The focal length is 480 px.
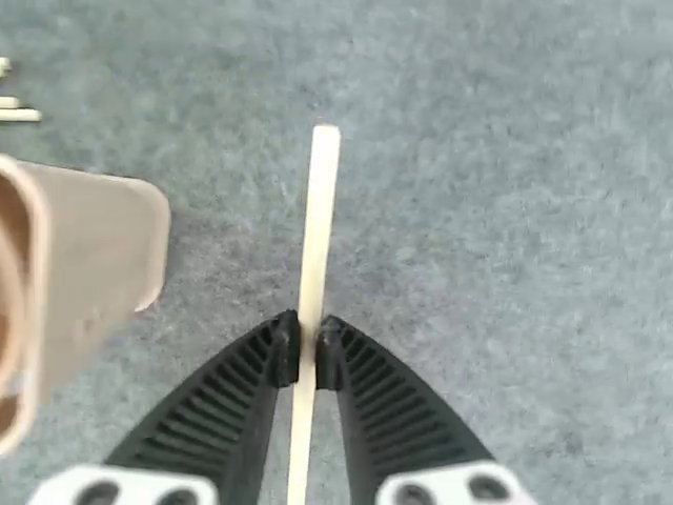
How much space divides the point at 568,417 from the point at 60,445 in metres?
0.320

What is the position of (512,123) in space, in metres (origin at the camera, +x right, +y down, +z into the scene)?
(0.112, -0.079, 0.298)

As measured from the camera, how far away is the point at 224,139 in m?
0.270

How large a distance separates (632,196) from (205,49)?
0.286 meters

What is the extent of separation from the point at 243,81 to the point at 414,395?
8.66 inches

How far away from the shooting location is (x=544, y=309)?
316 millimetres

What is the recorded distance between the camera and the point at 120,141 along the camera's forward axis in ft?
0.859

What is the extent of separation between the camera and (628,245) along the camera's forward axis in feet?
1.062

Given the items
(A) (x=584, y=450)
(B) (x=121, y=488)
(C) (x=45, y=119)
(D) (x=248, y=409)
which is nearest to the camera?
(B) (x=121, y=488)

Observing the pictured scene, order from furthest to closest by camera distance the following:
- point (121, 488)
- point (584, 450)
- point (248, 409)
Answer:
point (584, 450)
point (248, 409)
point (121, 488)

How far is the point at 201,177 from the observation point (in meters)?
0.271

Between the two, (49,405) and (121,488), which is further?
(49,405)

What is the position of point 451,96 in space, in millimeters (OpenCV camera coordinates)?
(72, -93, 289)

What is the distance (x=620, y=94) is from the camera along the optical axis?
310 mm

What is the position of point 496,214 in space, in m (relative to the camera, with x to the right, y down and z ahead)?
(0.104, -0.023, 0.302)

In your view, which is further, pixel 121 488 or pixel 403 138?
pixel 403 138

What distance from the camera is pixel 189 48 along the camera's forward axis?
26.3cm

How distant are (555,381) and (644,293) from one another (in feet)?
0.286

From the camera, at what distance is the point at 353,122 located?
0.921 feet

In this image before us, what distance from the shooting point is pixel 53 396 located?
268 mm

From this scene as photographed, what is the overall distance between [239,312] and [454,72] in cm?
19.3

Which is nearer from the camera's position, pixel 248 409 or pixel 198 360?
pixel 248 409

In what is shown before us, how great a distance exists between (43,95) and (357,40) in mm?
173
